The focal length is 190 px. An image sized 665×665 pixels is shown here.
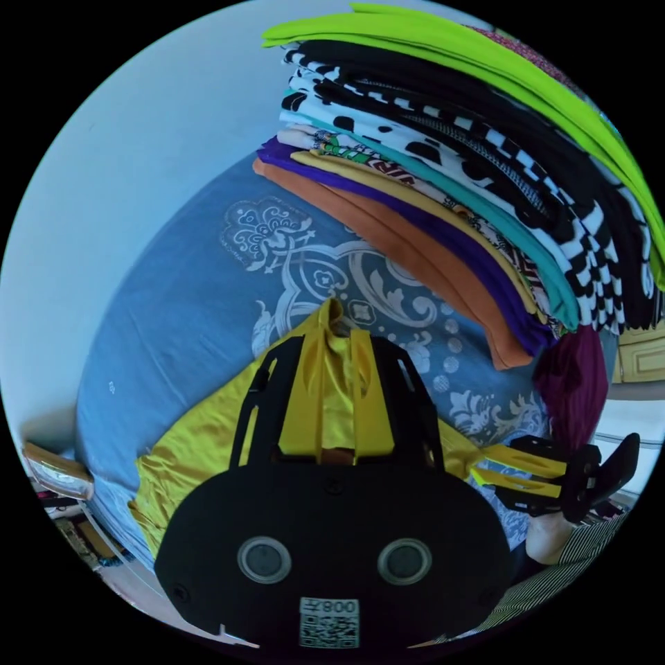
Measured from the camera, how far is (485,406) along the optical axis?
0.853 feet

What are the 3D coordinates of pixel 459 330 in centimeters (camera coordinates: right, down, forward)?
(19.8, -1.3, 27.4)

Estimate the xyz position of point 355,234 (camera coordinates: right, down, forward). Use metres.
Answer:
(0.032, -0.173, 0.298)

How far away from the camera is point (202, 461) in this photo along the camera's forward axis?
0.869ft

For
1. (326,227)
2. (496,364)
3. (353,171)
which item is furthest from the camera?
(326,227)

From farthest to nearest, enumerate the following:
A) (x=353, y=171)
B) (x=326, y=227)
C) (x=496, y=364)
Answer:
(x=326, y=227) → (x=496, y=364) → (x=353, y=171)

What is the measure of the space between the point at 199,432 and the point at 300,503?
34.2cm

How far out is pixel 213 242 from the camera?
308 millimetres

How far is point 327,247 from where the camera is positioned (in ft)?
0.976

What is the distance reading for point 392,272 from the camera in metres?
0.289

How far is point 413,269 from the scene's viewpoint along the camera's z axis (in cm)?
26.2

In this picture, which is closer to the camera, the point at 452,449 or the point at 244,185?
the point at 452,449

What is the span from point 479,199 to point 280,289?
0.938ft

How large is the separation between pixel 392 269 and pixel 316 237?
0.135 m

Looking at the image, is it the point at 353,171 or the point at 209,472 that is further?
the point at 209,472

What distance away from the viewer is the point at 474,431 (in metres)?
0.257

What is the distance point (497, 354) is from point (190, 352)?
505mm

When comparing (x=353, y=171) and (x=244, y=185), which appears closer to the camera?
(x=353, y=171)

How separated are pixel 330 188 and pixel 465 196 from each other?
0.193 metres

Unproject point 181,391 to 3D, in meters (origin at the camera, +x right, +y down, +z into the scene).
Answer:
(-0.283, 0.097, 0.282)

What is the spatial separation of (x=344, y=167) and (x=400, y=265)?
0.550ft

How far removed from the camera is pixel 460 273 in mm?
205

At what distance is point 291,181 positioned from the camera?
27.6 centimetres
